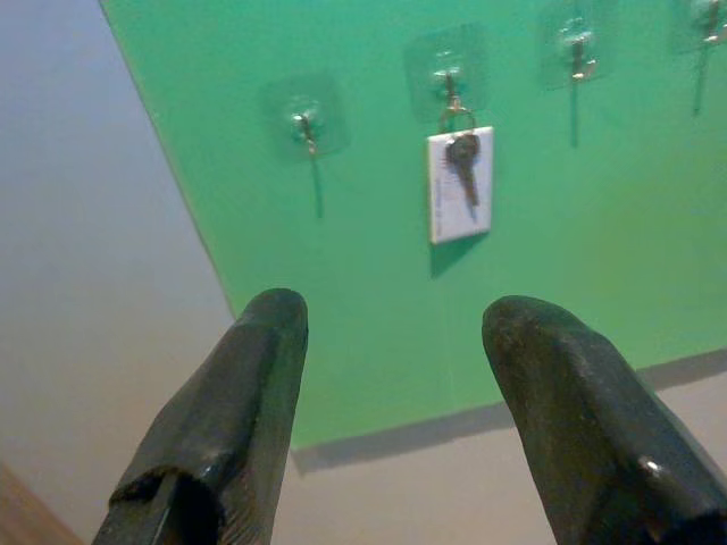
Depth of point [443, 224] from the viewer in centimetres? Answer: 36.0
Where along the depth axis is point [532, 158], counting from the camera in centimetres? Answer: 34.4
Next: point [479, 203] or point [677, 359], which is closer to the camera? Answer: point [479, 203]
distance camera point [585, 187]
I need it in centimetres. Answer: 35.9
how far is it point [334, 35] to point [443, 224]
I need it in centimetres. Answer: 15.4
